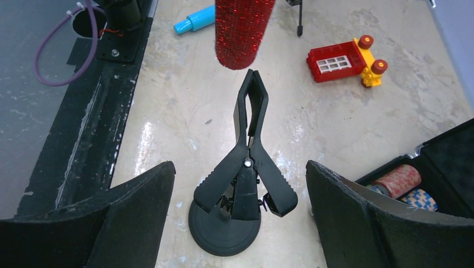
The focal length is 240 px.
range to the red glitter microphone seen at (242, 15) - 0.16 metres
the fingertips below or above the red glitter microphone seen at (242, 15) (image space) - below
